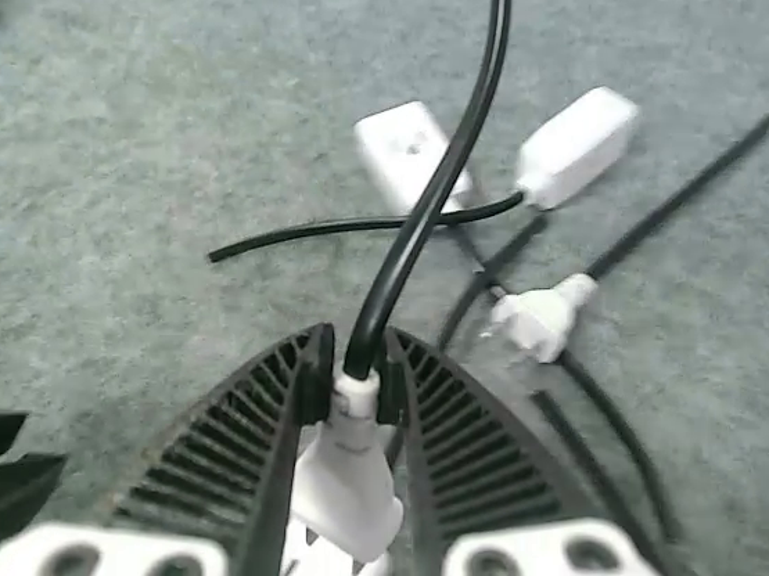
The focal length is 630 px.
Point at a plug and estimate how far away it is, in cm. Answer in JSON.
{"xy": [585, 139], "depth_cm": 25.9}
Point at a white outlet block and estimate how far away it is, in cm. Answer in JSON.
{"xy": [403, 143], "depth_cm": 26.9}
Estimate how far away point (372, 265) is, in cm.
27.0
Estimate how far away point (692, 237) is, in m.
0.261
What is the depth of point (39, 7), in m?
0.423
